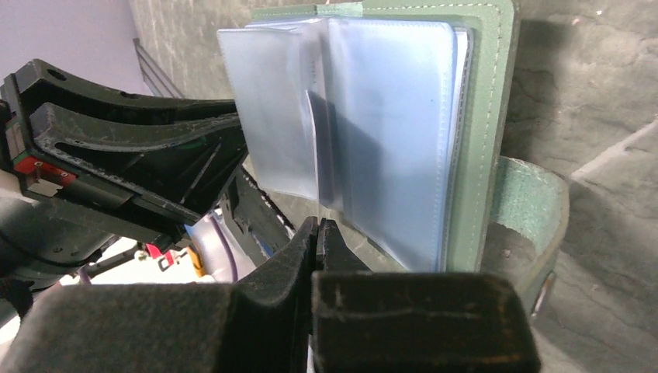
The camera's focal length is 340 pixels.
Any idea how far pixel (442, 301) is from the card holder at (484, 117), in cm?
approx 8.0 cm
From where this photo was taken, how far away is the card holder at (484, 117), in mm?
98 mm, roughly.
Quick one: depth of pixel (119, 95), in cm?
Roughly 18.1 cm.
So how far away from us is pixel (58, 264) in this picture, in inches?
I'd say 6.9 in.
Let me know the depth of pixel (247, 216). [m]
It's about 0.347 m away.
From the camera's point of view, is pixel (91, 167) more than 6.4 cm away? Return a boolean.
True
